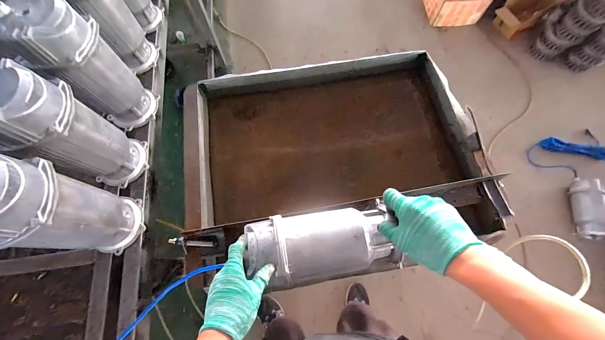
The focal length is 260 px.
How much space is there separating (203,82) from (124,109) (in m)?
0.227

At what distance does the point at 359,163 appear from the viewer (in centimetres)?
90.5

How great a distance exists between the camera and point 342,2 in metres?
1.908

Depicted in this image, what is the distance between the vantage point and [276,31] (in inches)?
73.47

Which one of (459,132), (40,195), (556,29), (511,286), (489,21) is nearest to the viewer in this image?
(511,286)

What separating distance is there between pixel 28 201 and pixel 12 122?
0.130 metres

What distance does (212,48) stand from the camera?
5.219 ft

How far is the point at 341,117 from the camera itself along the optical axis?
0.884 metres

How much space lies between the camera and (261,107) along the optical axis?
827 mm

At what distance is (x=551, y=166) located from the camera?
5.074 feet

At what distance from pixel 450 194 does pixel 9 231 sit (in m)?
0.829

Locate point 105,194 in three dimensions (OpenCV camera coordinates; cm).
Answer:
(-40.2, 5.0, 52.5)

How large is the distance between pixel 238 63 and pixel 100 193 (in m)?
1.495

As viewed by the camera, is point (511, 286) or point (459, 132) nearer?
point (511, 286)

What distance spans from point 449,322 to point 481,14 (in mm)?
2097

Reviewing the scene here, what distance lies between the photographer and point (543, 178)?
1598 millimetres

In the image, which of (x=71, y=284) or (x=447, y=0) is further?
(x=447, y=0)

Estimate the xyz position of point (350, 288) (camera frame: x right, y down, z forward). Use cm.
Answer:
(24.2, 60.0, 129.8)

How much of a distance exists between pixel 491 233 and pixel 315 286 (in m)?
0.870

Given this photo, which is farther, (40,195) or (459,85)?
(459,85)

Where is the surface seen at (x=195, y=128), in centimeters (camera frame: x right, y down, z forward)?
(-29.4, -11.4, 70.4)

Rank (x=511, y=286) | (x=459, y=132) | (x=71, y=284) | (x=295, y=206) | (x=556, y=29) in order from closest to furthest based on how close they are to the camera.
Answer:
1. (x=511, y=286)
2. (x=71, y=284)
3. (x=459, y=132)
4. (x=295, y=206)
5. (x=556, y=29)

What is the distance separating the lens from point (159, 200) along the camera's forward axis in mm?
1320
